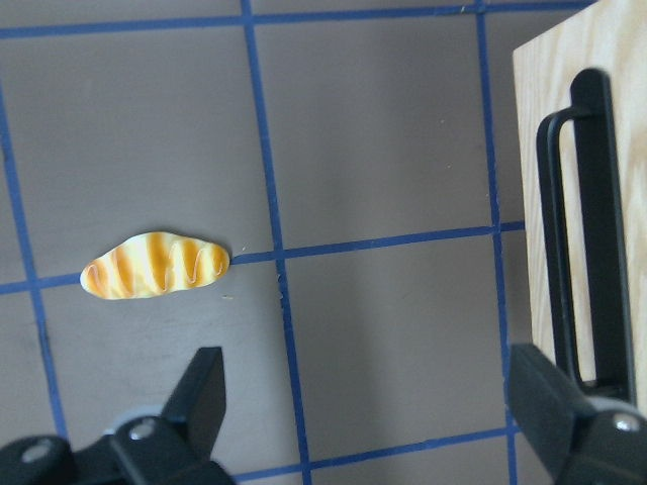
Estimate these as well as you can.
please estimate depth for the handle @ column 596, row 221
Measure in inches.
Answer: 12 in.
